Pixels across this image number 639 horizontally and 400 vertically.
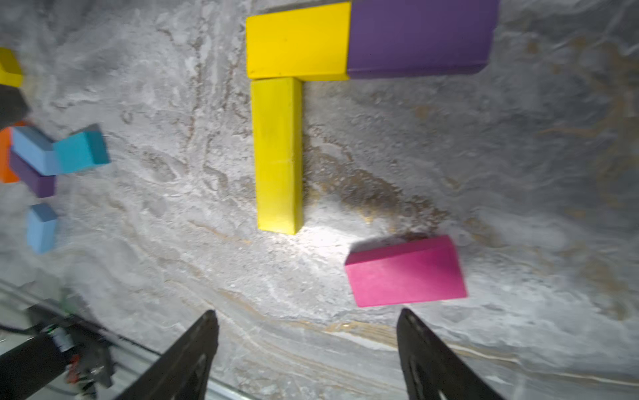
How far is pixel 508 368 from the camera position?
130 millimetres

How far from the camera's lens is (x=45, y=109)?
0.243m

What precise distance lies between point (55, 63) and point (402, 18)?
325mm

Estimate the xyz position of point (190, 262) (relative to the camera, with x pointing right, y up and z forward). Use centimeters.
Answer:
(-11.3, -5.9, 21.2)

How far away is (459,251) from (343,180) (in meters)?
0.076

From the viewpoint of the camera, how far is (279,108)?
0.134m

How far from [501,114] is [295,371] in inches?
8.71

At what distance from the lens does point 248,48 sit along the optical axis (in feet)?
0.434

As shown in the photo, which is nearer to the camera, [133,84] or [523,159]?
[523,159]

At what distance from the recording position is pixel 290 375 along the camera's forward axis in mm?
194

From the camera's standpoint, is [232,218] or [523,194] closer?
[523,194]

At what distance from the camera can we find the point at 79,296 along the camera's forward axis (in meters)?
0.313

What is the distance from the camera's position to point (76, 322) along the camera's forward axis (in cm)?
32.4

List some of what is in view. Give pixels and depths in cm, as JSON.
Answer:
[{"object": "short yellow block", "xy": [297, 40], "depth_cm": 12.2}, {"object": "long yellow block", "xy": [278, 156], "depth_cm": 14.1}, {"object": "magenta block", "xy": [404, 272], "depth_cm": 12.5}, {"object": "purple block", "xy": [420, 34], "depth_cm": 10.1}]

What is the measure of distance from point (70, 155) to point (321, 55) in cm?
26.8

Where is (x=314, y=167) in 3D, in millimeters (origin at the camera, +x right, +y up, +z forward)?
(3, 18, 149)

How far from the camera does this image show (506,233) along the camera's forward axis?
117 mm
